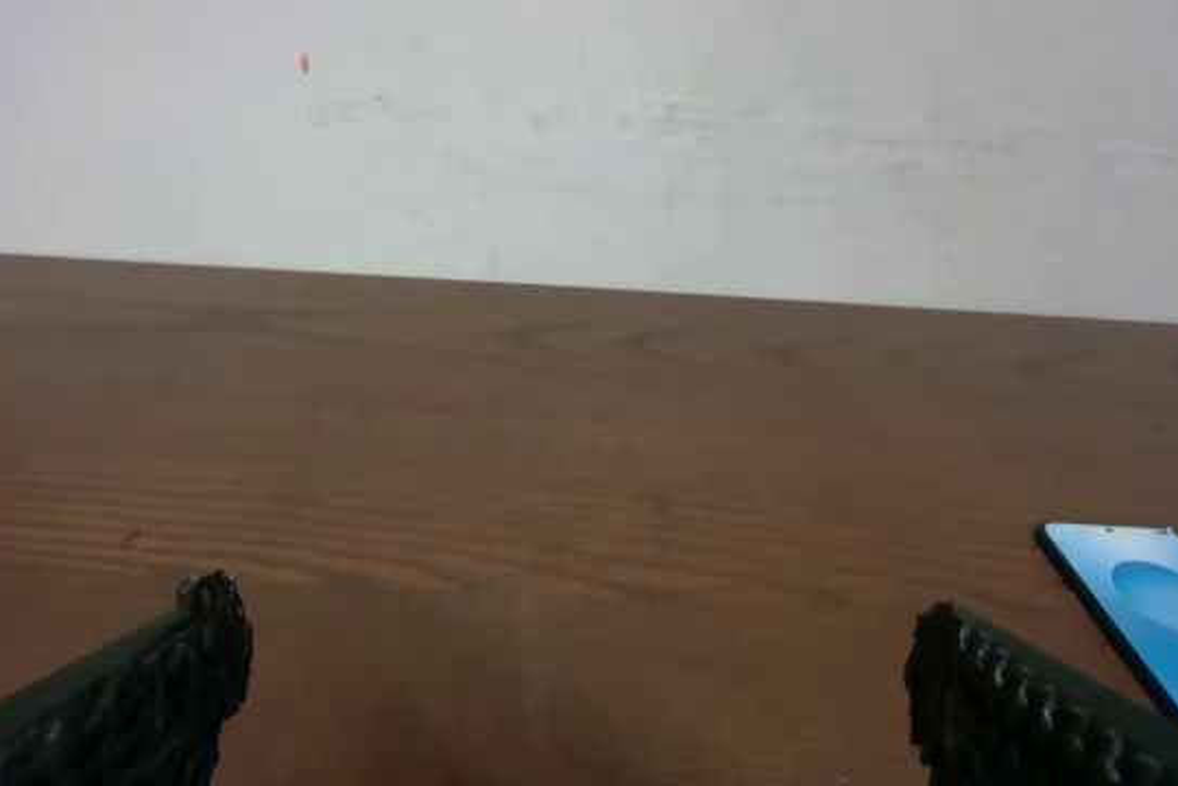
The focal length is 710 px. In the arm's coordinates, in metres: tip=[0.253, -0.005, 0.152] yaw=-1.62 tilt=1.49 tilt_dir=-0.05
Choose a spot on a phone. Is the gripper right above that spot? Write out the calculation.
Phone: pixel (1163, 623)
Going straight down, the gripper lands: below the picture
Gap right in the picture ~ 0.274 m
Gap up in the picture ~ 0.156 m
Picture right, in the arm's axes = (cos(yaw), sin(yaw)) = (cos(-1.62), sin(-1.62)) = (-0.049, -0.999)
Picture up, in the arm's axes = (-sin(yaw), cos(yaw)) = (0.999, -0.049)
Move = gap right * picture right + gap up * picture up = 0.274 * (-0.049, -0.999) + 0.156 * (0.999, -0.049) = (0.142, -0.281) m
Target = tip + move = (0.253, -0.005) + (0.142, -0.281) = (0.395, -0.286) m
Length of the move = sqrt(0.142**2 + (-0.281)**2) = 0.315 m
Lined up (within 0.02 m)? 0.315 >= 0.02, so no
